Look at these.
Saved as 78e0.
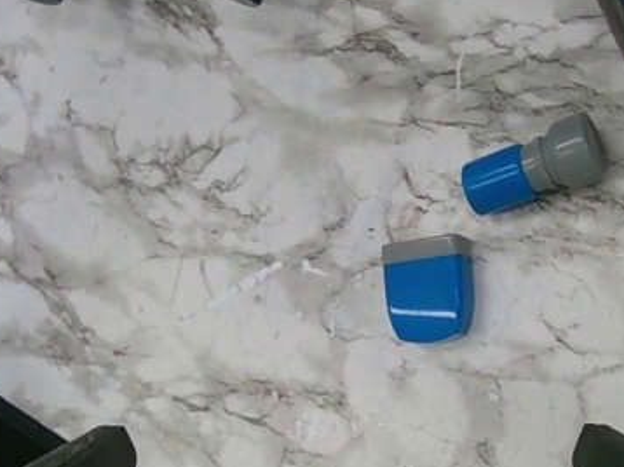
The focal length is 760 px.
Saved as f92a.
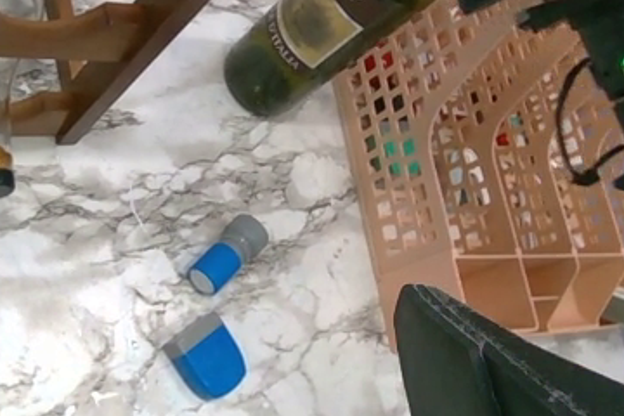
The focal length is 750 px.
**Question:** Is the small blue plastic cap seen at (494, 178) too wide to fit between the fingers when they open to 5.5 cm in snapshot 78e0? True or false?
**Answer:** false

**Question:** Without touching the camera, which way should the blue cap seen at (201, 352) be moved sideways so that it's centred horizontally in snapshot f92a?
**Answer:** right

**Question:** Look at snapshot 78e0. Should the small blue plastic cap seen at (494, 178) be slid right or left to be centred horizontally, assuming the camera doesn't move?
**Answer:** left

